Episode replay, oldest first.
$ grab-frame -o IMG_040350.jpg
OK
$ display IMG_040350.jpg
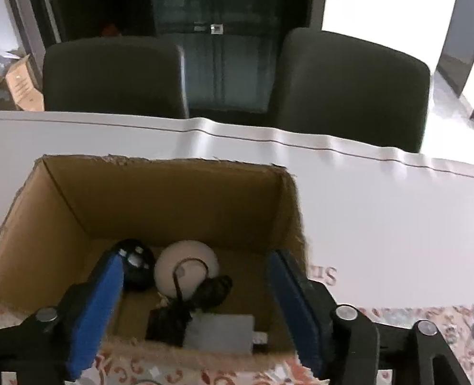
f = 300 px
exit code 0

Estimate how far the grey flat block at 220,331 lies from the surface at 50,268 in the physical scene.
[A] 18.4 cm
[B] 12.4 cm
A
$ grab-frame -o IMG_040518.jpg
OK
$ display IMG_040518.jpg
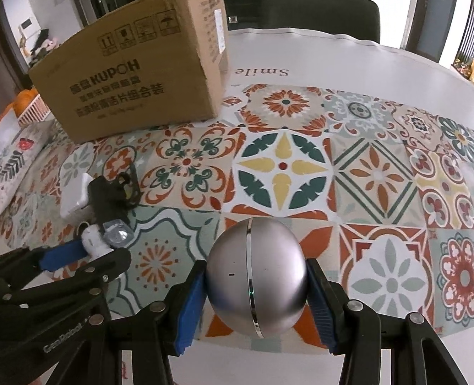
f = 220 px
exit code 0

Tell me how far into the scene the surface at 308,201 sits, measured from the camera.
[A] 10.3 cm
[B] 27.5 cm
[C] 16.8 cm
C
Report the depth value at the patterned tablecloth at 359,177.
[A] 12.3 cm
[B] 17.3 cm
B
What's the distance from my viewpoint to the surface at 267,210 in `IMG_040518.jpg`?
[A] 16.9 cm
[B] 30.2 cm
A
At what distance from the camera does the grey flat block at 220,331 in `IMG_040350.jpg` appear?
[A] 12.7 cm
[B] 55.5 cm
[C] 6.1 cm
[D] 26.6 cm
D
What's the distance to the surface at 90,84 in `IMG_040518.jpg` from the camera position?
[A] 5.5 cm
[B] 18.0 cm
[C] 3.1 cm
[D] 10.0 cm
B
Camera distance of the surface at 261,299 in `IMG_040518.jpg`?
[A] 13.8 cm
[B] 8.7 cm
B
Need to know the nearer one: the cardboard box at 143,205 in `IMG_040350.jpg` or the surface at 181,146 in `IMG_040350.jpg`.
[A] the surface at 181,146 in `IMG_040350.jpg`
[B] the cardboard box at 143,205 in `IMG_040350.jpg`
B
